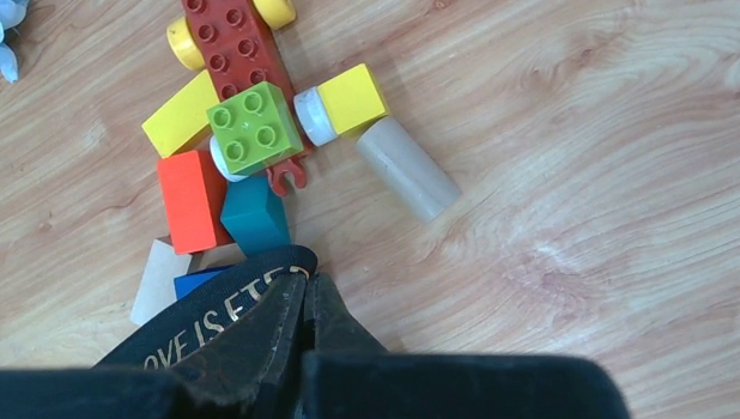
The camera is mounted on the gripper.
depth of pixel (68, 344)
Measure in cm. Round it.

30 centimeters from the camera.

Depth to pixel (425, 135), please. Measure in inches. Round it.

I'd say 10 inches.

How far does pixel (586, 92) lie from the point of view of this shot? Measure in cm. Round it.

Its depth is about 24 centimeters.

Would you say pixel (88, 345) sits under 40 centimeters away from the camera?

Yep

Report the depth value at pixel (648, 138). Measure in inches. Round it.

Depth: 9 inches.

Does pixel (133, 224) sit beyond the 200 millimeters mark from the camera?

Yep

